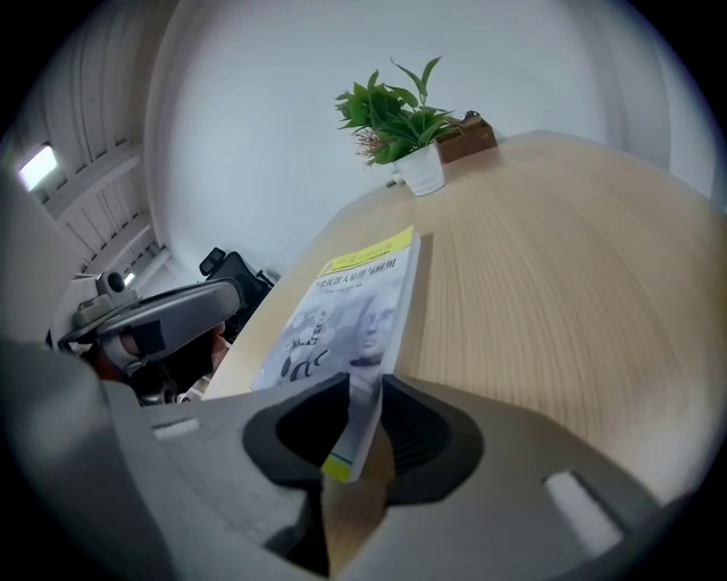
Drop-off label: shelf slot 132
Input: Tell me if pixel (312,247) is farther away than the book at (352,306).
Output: Yes.
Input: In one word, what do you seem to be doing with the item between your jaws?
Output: Grasping
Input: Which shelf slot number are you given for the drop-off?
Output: The drop-off is shelf slot 132.
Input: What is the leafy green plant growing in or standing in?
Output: A white pot
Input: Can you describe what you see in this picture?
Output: A gripper with dark jaws is at the edge of a book on a light wooden table, with a potted green plant and a brown box further back against a white wall.
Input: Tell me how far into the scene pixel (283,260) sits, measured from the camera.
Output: 1434mm, roughly.
